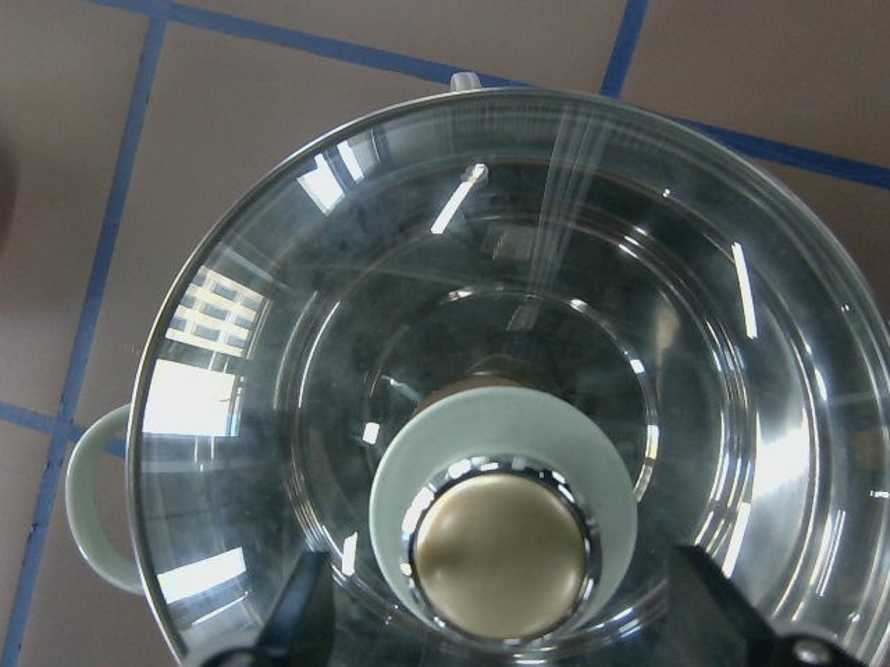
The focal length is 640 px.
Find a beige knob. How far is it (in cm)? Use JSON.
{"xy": [501, 557], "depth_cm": 14.0}
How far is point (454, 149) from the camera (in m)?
0.20
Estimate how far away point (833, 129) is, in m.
0.31
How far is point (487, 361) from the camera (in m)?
0.26
